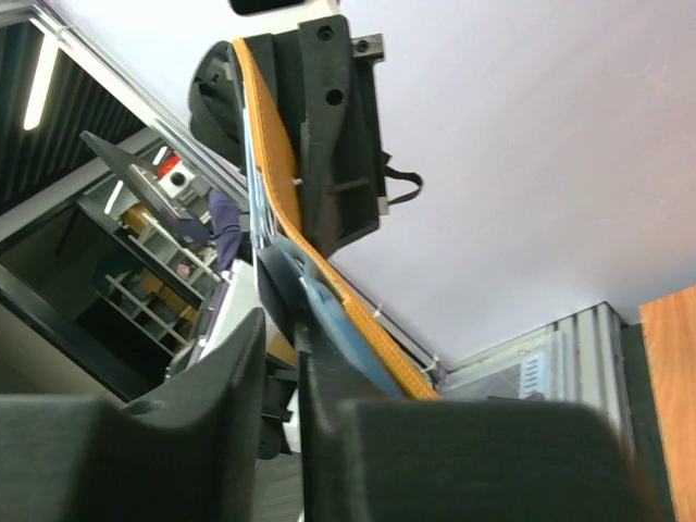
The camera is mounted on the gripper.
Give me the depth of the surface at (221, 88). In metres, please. 0.299 metres.
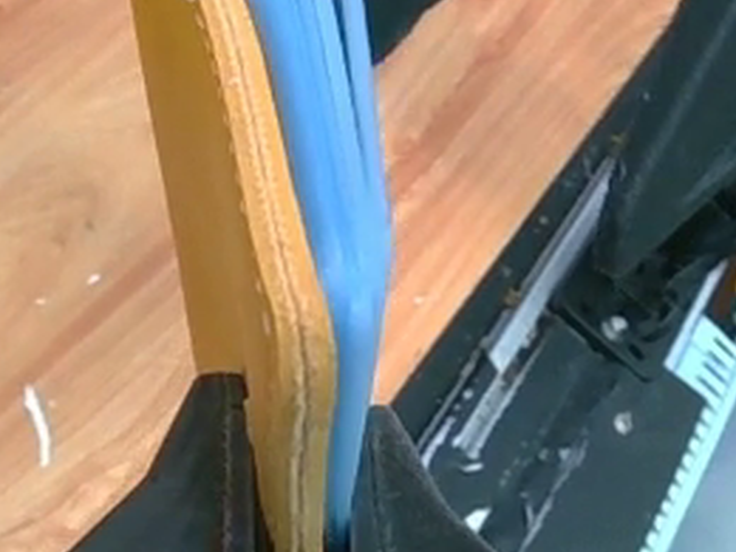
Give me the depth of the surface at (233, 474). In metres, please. 0.109 metres.
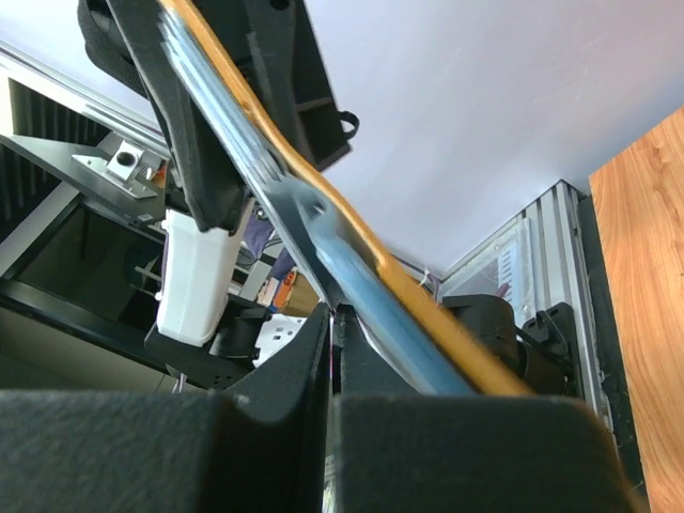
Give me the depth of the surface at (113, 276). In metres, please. 4.464 metres.
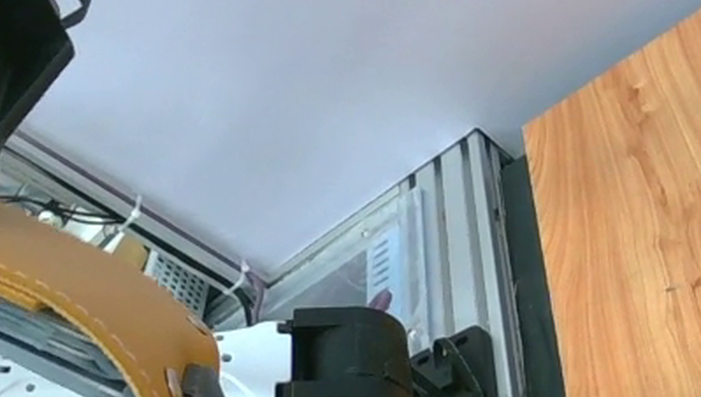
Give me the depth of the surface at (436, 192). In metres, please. 0.700 metres.
